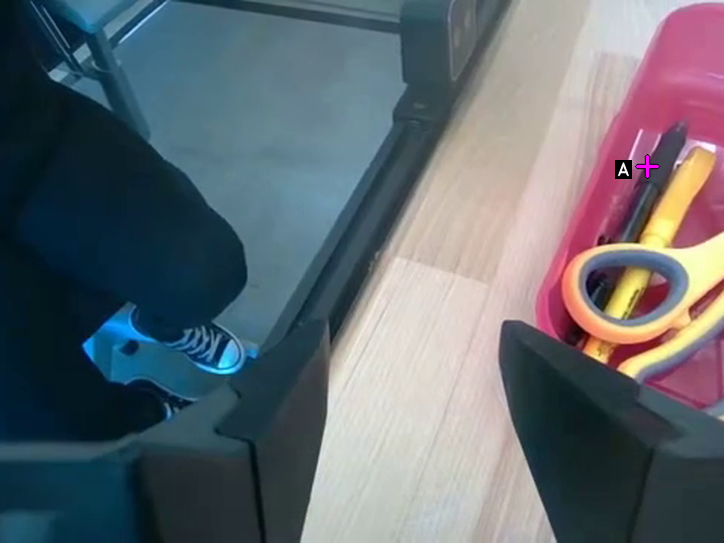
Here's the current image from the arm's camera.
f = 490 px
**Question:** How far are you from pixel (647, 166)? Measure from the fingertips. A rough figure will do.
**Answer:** 18 cm.

